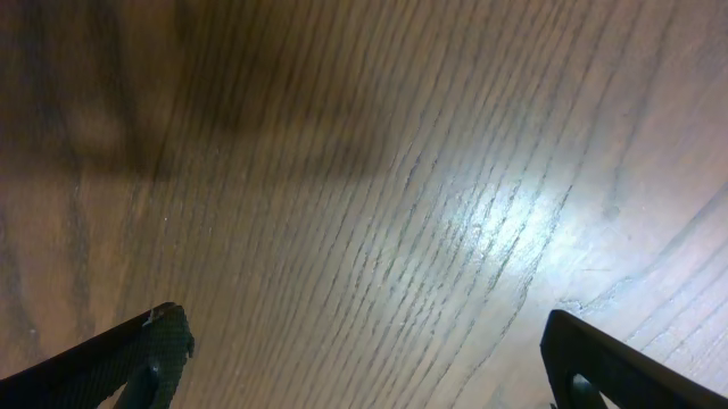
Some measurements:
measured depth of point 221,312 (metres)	0.15
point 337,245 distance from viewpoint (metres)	0.15
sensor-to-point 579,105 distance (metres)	0.14
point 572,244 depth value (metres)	0.16
